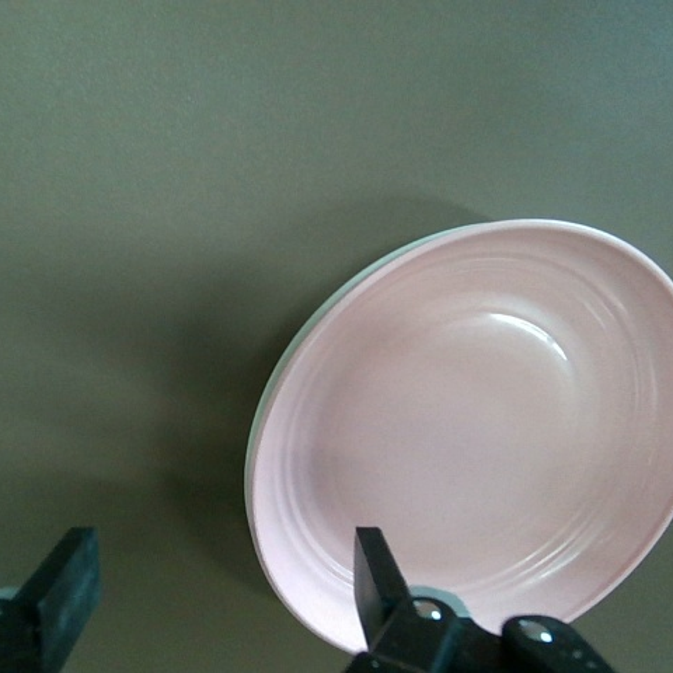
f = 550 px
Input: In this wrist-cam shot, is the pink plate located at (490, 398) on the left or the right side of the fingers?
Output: right
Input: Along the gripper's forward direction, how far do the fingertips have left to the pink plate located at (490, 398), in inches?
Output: around 2.8 inches
